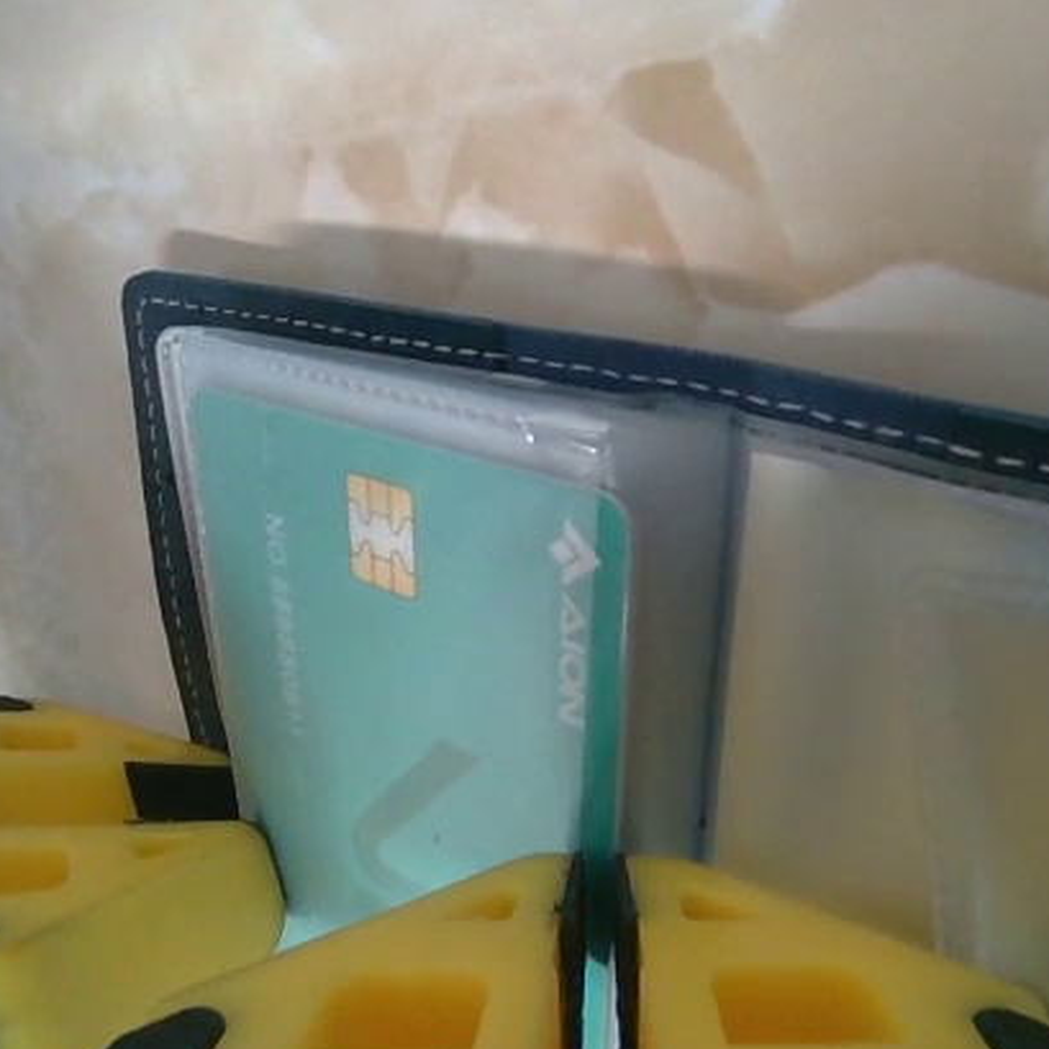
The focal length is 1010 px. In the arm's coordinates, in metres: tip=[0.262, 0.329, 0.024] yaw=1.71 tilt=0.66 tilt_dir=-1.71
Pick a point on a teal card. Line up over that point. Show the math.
Teal card: pixel (416, 665)
Going straight down, the gripper lands at: (676, 837)
Offset right in the image: about -0.020 m
Offset up in the image: about 0.020 m
Image right, in the arm's axes = (cos(yaw), sin(yaw)) = (cos(1.71), sin(1.71)) = (-0.139, 0.990)
Image up, in the arm's axes = (-sin(yaw), cos(yaw)) = (-0.990, -0.139)
Move = offset right * image right + offset up * image up = -0.020 * (-0.139, 0.990) + 0.020 * (-0.990, -0.139) = (-0.017, -0.023) m
Target = tip + move = (0.262, 0.329) + (-0.017, -0.023) = (0.245, 0.306) m
Length of the move = sqrt((-0.017)^2 + (-0.023)^2) = 0.029 m
Lined up before moving (within 0.02 m)? 0.029 >= 0.02, so no
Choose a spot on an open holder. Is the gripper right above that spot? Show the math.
Open holder: pixel (545, 352)
Going straight down, the gripper lands at: (676, 837)
Offset right in the image: about -0.014 m
Offset up in the image: about 0.048 m
Image right, in the arm's axes = (cos(yaw), sin(yaw)) = (cos(1.71), sin(1.71)) = (-0.139, 0.990)
Image up, in the arm's axes = (-sin(yaw), cos(yaw)) = (-0.990, -0.139)
Move = offset right * image right + offset up * image up = -0.014 * (-0.139, 0.990) + 0.048 * (-0.990, -0.139) = (-0.046, -0.021) m
Target = tip + move = (0.262, 0.329) + (-0.046, -0.021) = (0.216, 0.308) m
Length of the move = sqrt((-0.046)^2 + (-0.021)^2) = 0.051 m
Lined up (within 0.02 m)? 0.051 >= 0.02, so no
